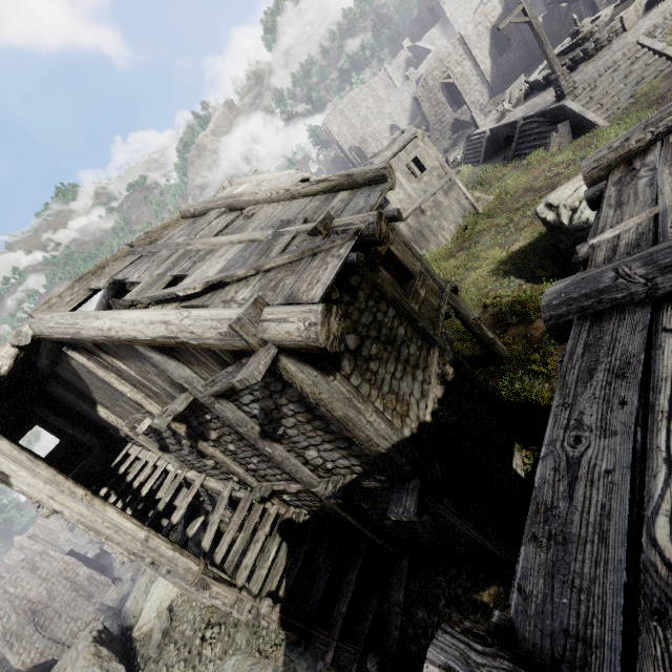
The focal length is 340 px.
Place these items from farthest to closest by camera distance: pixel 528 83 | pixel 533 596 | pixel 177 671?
1. pixel 528 83
2. pixel 177 671
3. pixel 533 596

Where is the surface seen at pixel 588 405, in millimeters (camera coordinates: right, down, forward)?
(1360, 376, 1810)

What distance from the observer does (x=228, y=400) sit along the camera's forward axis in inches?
235

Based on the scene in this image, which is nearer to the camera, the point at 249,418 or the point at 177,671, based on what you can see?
the point at 249,418

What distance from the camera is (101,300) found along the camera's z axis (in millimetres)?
10266

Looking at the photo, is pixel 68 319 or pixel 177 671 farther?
pixel 177 671

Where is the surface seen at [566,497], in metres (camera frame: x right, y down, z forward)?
(1.08, 0.76, 1.58)

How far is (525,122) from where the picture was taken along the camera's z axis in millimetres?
19375

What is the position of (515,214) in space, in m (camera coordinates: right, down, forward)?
(8.13, -5.51, 15.27)

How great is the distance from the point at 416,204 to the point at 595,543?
18403 millimetres

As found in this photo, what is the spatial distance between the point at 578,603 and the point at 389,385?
4.11 metres

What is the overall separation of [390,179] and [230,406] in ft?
18.3

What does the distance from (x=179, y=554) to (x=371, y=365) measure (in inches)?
226

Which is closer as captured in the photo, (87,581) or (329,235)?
(329,235)

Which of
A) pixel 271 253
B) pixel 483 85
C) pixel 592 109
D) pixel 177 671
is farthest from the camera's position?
pixel 483 85

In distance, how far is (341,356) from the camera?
499 cm

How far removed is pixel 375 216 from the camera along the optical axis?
543cm

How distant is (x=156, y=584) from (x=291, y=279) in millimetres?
15065

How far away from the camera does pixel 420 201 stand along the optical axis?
17672 millimetres

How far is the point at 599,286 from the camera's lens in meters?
2.14

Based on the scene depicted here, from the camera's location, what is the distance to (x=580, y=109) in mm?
15914

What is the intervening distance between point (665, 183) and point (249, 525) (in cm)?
942

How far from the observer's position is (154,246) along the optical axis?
7.86 m
